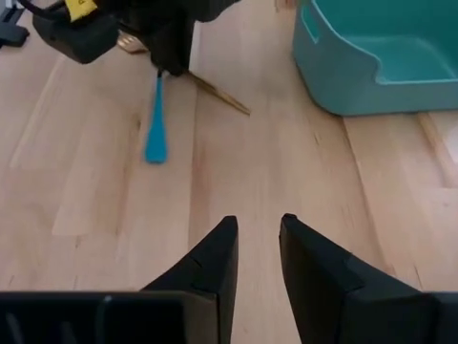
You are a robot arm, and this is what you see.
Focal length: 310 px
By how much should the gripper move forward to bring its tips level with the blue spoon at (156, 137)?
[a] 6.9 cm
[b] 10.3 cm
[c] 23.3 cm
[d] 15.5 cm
d
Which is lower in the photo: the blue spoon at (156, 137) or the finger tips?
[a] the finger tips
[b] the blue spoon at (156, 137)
a
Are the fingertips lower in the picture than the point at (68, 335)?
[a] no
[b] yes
a
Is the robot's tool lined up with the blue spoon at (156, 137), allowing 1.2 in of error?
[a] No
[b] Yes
a
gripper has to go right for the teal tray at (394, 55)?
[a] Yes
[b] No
a
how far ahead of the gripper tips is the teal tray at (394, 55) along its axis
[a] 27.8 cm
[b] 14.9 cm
a
